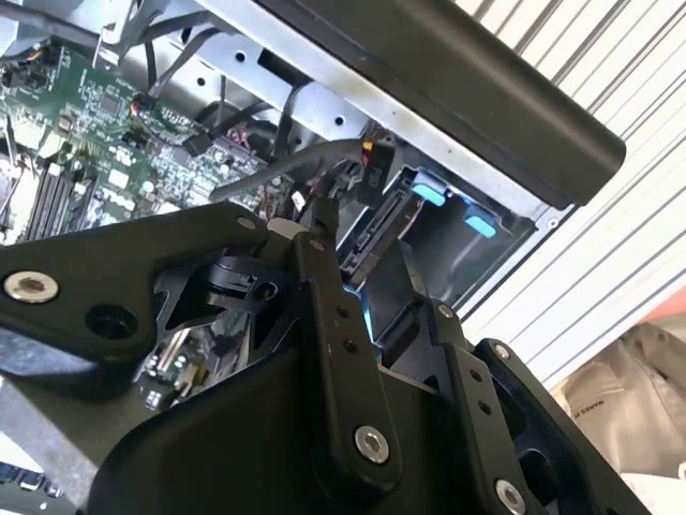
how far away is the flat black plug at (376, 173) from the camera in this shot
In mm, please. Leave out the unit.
149
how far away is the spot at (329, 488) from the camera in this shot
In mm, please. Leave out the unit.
60
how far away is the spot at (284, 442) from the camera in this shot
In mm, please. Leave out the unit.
66
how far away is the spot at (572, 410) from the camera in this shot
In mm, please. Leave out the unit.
578
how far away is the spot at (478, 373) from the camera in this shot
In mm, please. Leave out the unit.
94
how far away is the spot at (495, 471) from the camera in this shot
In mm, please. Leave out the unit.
70
